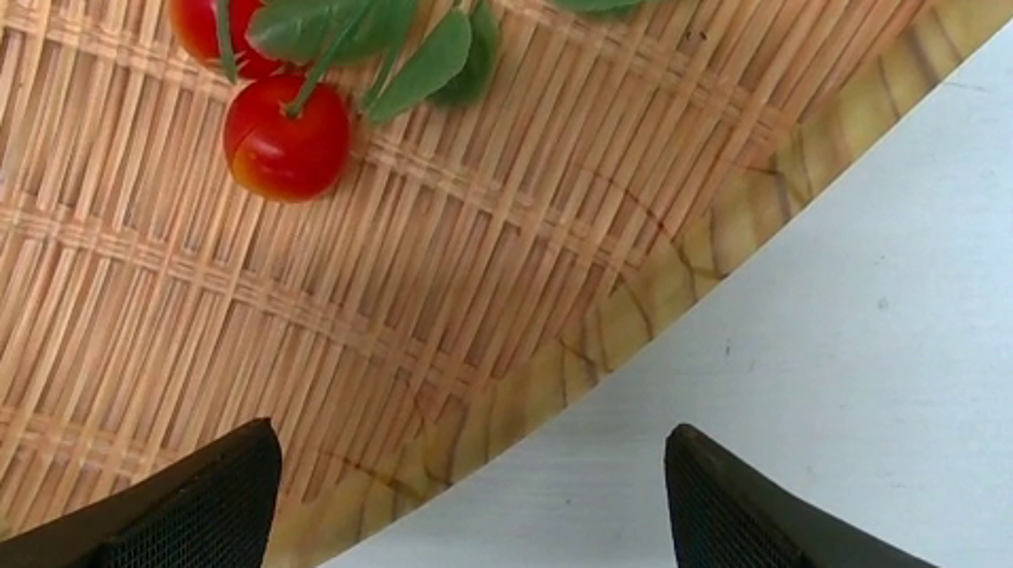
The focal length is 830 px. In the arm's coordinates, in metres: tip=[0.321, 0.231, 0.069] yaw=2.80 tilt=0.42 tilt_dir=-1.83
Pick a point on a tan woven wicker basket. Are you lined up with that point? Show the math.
Tan woven wicker basket: pixel (64, 304)
Spot straight below the gripper: (480, 370)
Gap right in the image ≈ -0.089 m
Gap up in the image ≈ 0.011 m
Image right, in the arm's axes = (cos(yaw), sin(yaw)) = (cos(2.80), sin(2.80)) = (-0.942, 0.335)
Image up, in the arm's axes = (-sin(yaw), cos(yaw)) = (-0.335, -0.942)
Move = gap right * image right + gap up * image up = -0.089 * (-0.942, 0.335) + 0.011 * (-0.335, -0.942) = (0.080, -0.040) m
Goal = tip + move = (0.321, 0.231) + (0.080, -0.040) = (0.401, 0.191) m
Distance to move = sqrt(0.080^2 + (-0.040)^2) = 0.089 m
Lined up (within 0.02 m)? 0.089 >= 0.02, so no
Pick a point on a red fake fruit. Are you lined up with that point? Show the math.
Red fake fruit: pixel (285, 157)
Spot straight below the gripper: (480, 370)
Gap right in the image ≈ -0.036 m
Gap up in the image ≈ 0.045 m
Image right, in the arm's axes = (cos(yaw), sin(yaw)) = (cos(2.80), sin(2.80)) = (-0.942, 0.335)
Image up, in the arm's axes = (-sin(yaw), cos(yaw)) = (-0.335, -0.942)
Move = gap right * image right + gap up * image up = -0.036 * (-0.942, 0.335) + 0.045 * (-0.335, -0.942) = (0.019, -0.054) m
Goal = tip + move = (0.321, 0.231) + (0.019, -0.054) = (0.340, 0.177) m
Distance to move = sqrt(0.019^2 + (-0.054)^2) = 0.057 m
Lined up (within 0.02 m)? 0.057 >= 0.02, so no
